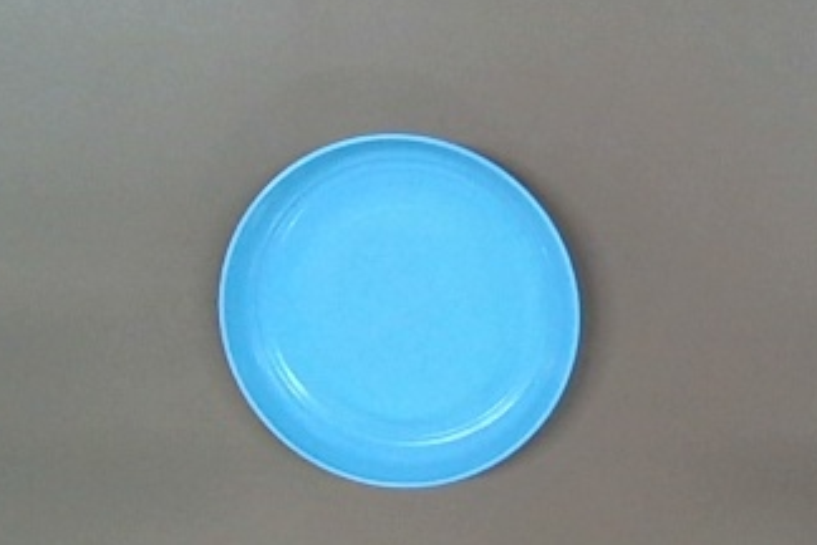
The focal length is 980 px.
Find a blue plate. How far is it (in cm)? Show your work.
Pixel: (397, 309)
Endpoints: (271, 182), (528, 439)
Span in pixels = sqrt((528 - 271)^2 + (439 - 182)^2) = 363 px
Real span ≈ 20.2 cm
Depth = focal length * real span / span in pixels = 980 * 20.2 / 363 = 54.5 cm
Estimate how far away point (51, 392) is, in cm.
57.9
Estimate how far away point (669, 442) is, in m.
0.57
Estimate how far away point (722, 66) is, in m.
0.52
